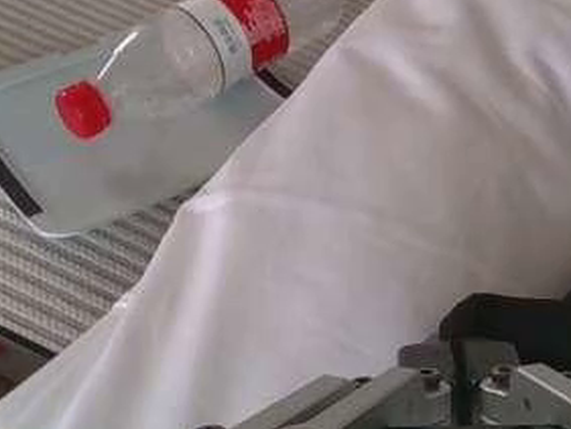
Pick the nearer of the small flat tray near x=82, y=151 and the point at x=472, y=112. Looks like the point at x=472, y=112.
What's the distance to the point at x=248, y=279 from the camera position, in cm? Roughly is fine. Maybe 25 centimeters.
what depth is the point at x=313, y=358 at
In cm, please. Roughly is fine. Maybe 23 centimeters.
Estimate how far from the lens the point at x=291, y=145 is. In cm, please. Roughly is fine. Somewhere near 30 centimeters.
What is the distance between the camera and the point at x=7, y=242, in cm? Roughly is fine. I'd estimate 46 centimeters.
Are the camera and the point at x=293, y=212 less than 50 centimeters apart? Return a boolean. True
